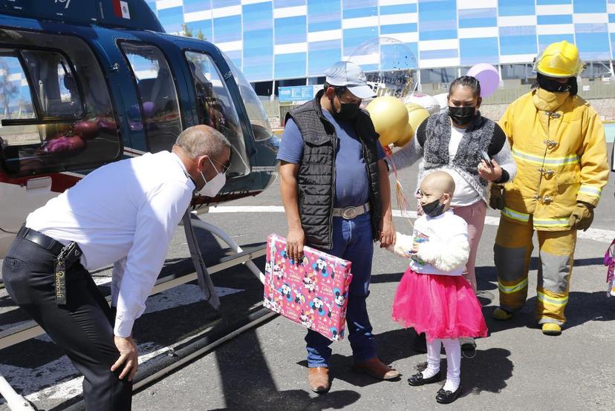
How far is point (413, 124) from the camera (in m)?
4.52
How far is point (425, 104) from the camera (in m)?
5.18
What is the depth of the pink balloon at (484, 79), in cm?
484.8
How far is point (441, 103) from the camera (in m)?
5.51
